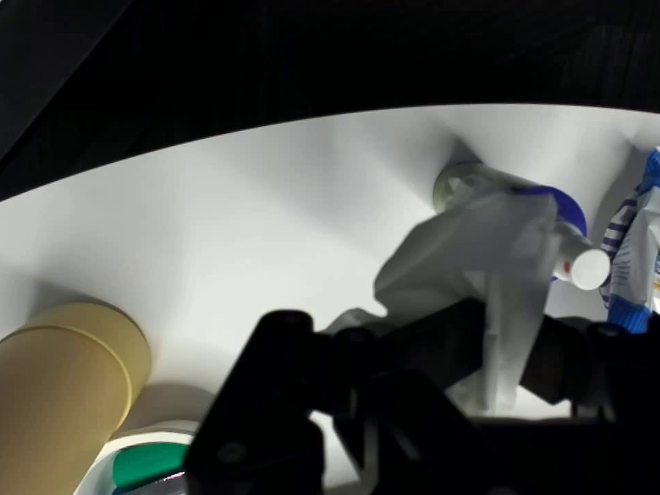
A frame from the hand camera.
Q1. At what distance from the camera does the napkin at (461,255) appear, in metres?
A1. 0.150 m

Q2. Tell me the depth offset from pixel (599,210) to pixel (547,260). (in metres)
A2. -0.244 m

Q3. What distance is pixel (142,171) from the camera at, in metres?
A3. 0.366 m

